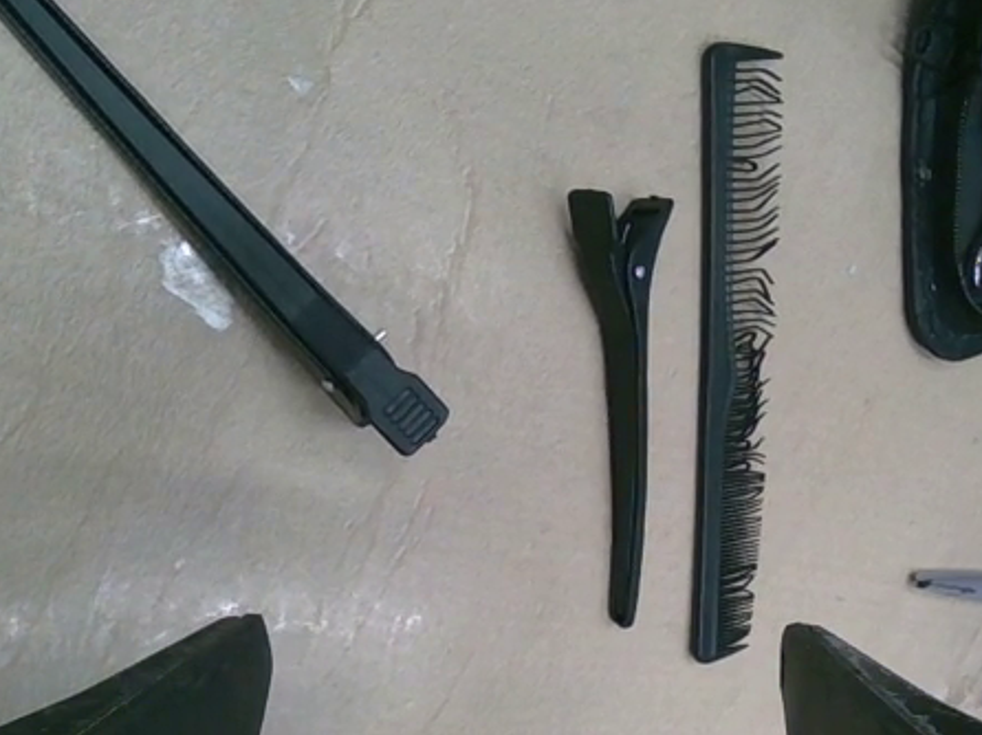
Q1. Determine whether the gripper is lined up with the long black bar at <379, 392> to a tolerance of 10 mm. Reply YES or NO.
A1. NO.

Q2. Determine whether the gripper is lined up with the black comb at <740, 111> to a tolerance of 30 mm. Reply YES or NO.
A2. NO.

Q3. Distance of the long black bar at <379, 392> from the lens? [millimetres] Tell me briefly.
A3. Approximately 185 mm.

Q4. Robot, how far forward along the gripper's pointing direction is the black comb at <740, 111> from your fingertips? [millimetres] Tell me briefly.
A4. About 154 mm.

